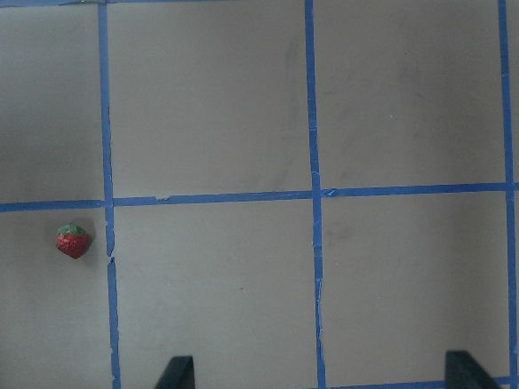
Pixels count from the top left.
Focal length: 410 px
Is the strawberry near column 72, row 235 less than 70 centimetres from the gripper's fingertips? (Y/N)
Y
